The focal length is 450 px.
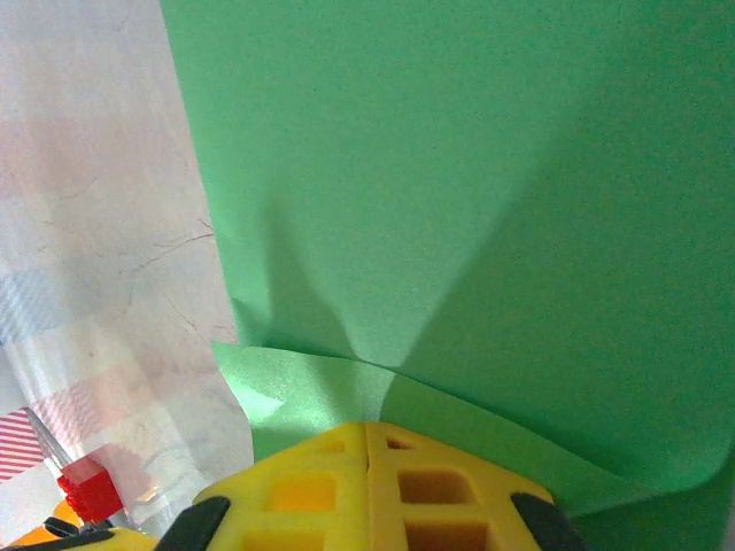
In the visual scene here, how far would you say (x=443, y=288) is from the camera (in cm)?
6.9

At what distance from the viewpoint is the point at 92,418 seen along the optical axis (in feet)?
0.944

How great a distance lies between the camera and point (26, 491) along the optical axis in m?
0.591

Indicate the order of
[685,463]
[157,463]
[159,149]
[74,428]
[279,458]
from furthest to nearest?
1. [74,428]
2. [157,463]
3. [159,149]
4. [279,458]
5. [685,463]

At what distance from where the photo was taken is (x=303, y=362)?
9.4 cm

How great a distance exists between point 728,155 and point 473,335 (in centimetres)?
3.8

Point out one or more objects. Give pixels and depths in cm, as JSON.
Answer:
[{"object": "paper", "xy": [459, 172], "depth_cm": 6.1}]

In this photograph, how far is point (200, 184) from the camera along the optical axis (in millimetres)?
106

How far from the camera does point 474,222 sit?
62 millimetres

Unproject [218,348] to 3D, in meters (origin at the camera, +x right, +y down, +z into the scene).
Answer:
(-0.037, 0.018, 0.116)

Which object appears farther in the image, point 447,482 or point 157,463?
point 157,463

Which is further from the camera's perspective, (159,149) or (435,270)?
(159,149)

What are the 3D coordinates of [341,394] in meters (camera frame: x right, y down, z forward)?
(-0.004, 0.024, 0.092)

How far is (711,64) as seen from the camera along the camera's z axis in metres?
0.041

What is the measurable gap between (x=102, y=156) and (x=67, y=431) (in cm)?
34.0

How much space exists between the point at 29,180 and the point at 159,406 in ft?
0.396

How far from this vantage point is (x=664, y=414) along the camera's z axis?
0.053 meters

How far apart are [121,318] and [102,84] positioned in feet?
0.308
